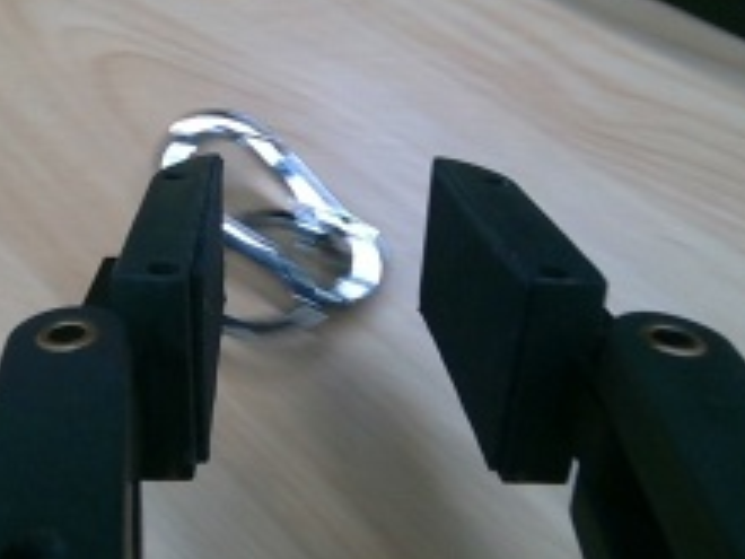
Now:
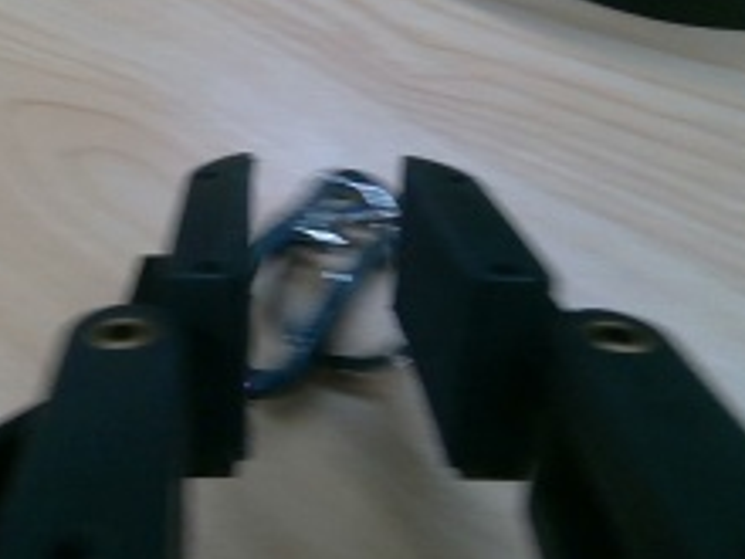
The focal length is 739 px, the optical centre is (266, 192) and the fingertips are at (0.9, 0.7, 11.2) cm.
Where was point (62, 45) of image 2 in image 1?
[241, 61]
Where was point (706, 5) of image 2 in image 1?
out of view
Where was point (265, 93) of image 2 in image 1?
[445, 125]
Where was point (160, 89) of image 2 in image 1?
[339, 112]
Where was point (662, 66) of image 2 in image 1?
out of view
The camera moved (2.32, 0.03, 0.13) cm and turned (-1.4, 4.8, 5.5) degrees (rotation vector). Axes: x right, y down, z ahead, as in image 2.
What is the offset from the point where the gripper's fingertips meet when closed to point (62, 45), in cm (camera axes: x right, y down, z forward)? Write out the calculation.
Match in image 1: (241, 61)
Lens distortion: small
Without the rotation = (241, 61) rotated by (1.4, -4.8, -5.5) degrees = (165, 47)
Disparity in x = 165 - 62 = 103 px
Pixels from centre = 165 - 266 = -101 px
Depth = (focal length * move right - pixels from centre * move ahead) / disparity = (739 * 2.32 - (-101) * 0.13) / 103 = (1714.48 - (-13.13)) / 103 = 1727.61 / 103 = 16.8 cm
Right of the camera = (x - centre x) * depth / focal length = (62 - 266) * 16.8 / 739 = -4.6 cm
Down from the camera = (y - centre y) * depth / focal length = (45 - 192) * 16.8 / 739 = -3.3 cm
From the fingertips = (right, down, depth) - fingertips = (-4.6, -3.3, 16.8) - (0.9, 0.7, 11.2) = (-5.5, -4.0, 5.6) cm
Is that point where the fingertips would close? no
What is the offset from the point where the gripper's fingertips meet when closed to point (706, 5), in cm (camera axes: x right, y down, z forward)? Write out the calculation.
Match in image 1: out of view, so can't triangulate
Estimated depth ~ 14.6 cm
Right of the camera = (x - centre x) * depth / focal length = (706 - 266) * 14.6 / 739 = 8.7 cm
Down from the camera = (y - centre y) * depth / focal length = (5 - 192) * 14.6 / 739 = -3.7 cm
From the fingertips = (right, down, depth) - fingertips = (8.7, -3.7, 14.6) - (0.9, 0.7, 11.2) = (7.8, -4.4, 3.4) cm
Is that point where the fingertips would close? no
